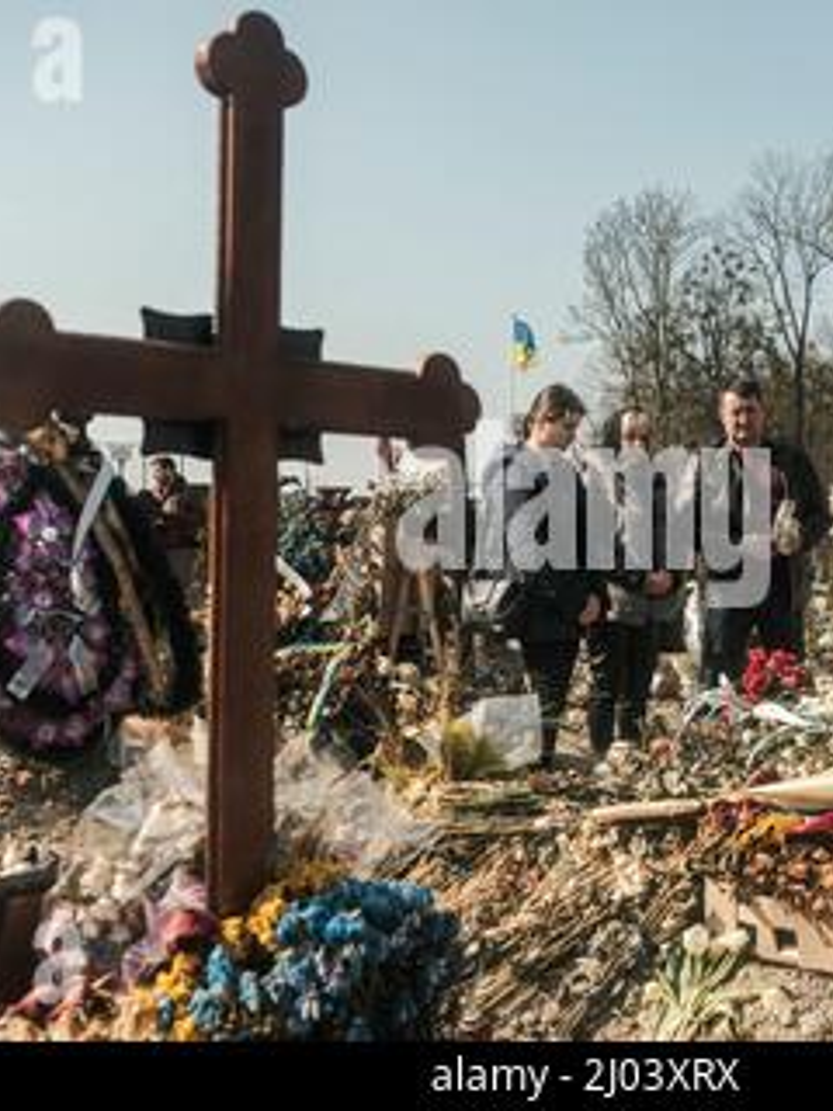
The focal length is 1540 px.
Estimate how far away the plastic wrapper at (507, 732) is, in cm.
496.5
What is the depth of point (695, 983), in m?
3.779
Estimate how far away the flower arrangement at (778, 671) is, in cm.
550.4
